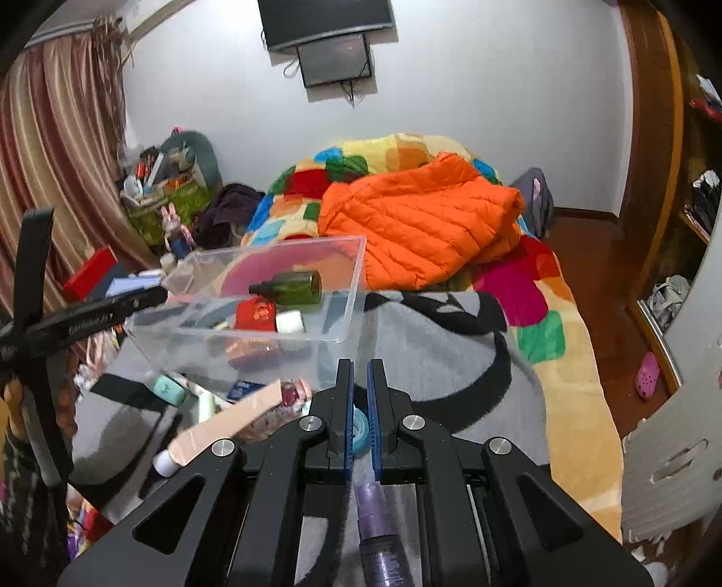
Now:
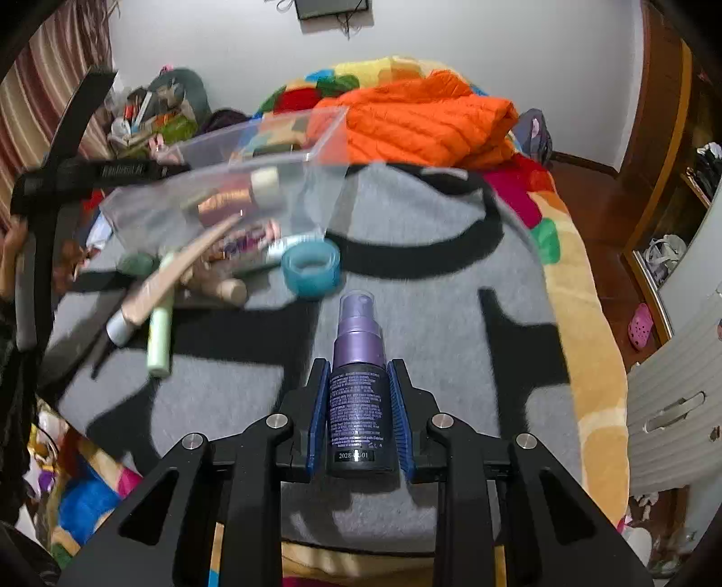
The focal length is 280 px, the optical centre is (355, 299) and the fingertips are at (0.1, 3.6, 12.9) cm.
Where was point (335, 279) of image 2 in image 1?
[365, 443]
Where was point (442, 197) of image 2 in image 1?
[456, 339]
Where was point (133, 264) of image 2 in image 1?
[165, 390]
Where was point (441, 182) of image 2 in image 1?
[456, 323]
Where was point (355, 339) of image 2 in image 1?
[372, 520]
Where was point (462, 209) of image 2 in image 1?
[475, 353]
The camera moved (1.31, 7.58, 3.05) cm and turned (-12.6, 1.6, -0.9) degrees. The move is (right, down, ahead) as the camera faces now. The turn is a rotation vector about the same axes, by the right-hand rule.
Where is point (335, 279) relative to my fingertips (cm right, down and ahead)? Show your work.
Same point in image 1: (365, 443)
Lens distortion: too large to triangulate
Depth: about 17.6 cm
Right of the camera = (x - centre x) * depth / focal length = (335 - 355) * 17.6 / 280 = -1.3 cm
Down from the camera = (y - centre y) * depth / focal length = (279 - 299) * 17.6 / 280 = -1.3 cm
Offset = (right, down, depth) - fingertips = (-1.3, -1.3, 17.6) - (0.1, 3.6, 12.9) = (-1.4, -4.9, 4.7) cm
Would closing now pinch that exact spot? no
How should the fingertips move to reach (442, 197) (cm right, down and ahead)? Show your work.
Same point in image 1: (456, 339)
Lens distortion: too large to triangulate
Depth: about 22.8 cm
Right of the camera: about 7.8 cm
Down from the camera: about -9.0 cm
Offset = (right, down, depth) - fingertips = (7.8, -9.0, 22.8) - (0.1, 3.6, 12.9) = (7.7, -12.6, 9.9) cm
Would closing now pinch that exact spot? no
